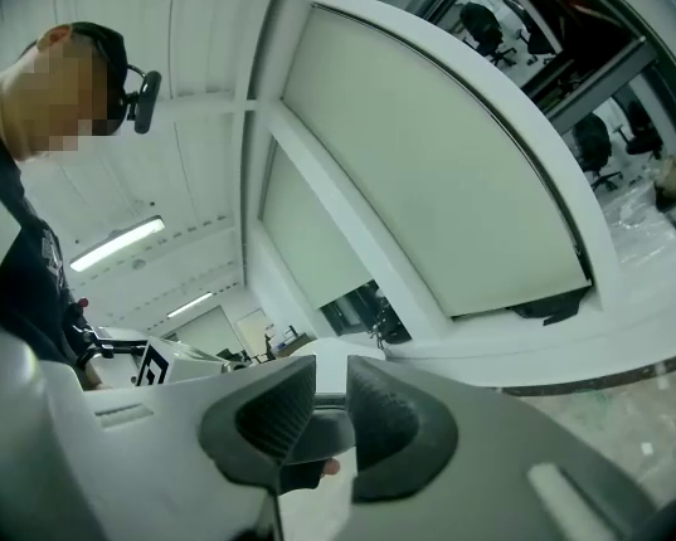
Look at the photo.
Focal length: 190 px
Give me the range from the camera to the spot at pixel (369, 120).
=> approx. 0.792 m
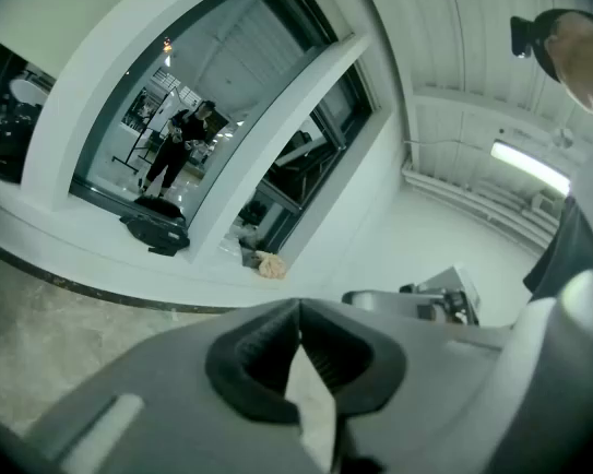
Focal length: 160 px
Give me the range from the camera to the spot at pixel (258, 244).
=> approx. 1.755 m
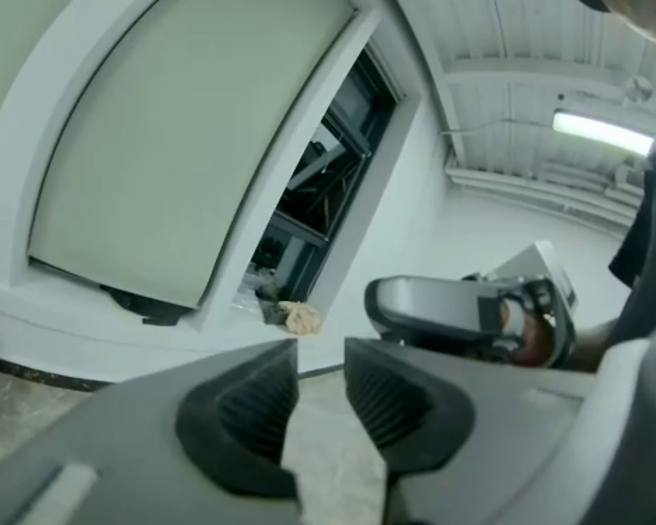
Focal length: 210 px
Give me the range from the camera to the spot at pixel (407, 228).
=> approx. 1.895 m
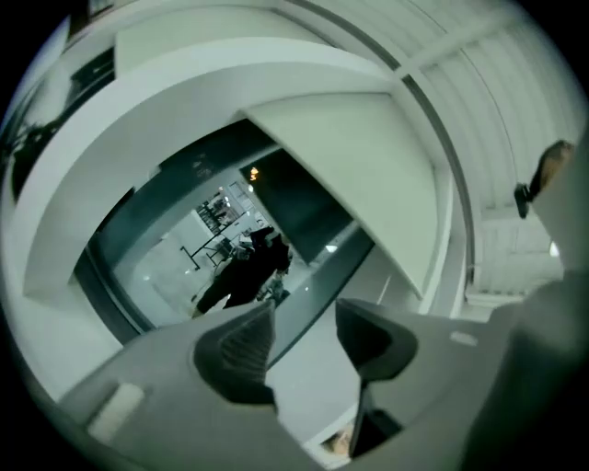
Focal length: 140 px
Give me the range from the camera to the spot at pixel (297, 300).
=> approx. 0.768 m
